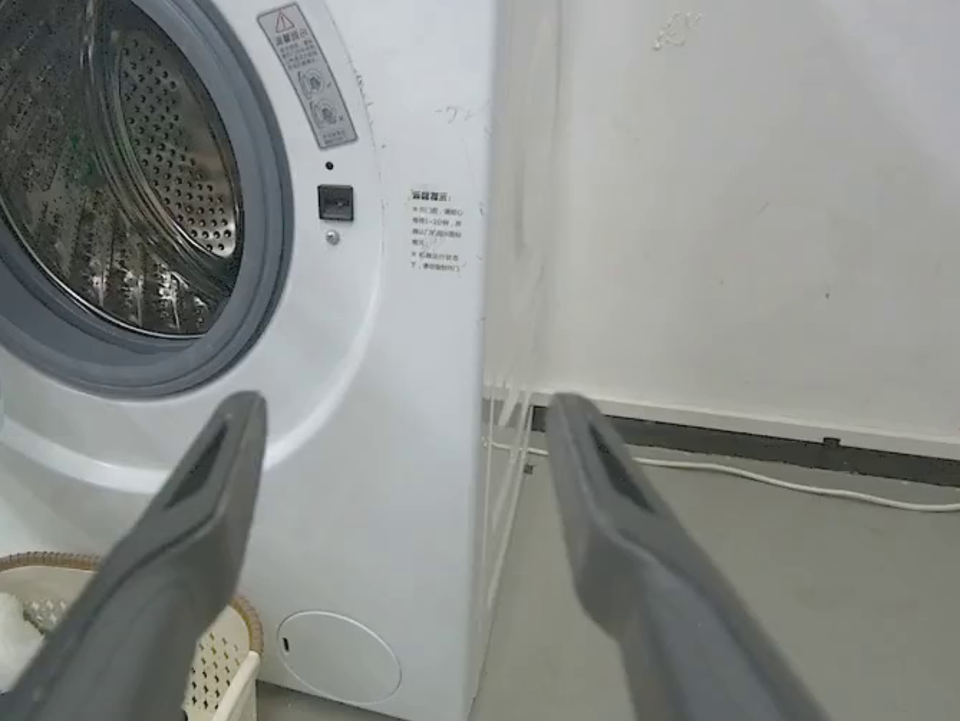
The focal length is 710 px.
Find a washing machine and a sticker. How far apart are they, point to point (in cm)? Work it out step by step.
Washing machine: pixel (227, 53), depth ≈ 40.7 cm
Sticker: pixel (284, 25), depth ≈ 39.2 cm
Gap across the image ≈ 3.7 cm
Depth gap = 40.7 - 39.2 = 1.5 cm
Straight-line distance = √(gap across the image² + depth gap²) = √(3.7² + 1.5²) = 4.0 cm
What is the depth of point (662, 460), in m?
0.968
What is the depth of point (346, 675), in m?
0.611
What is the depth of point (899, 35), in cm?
71.2
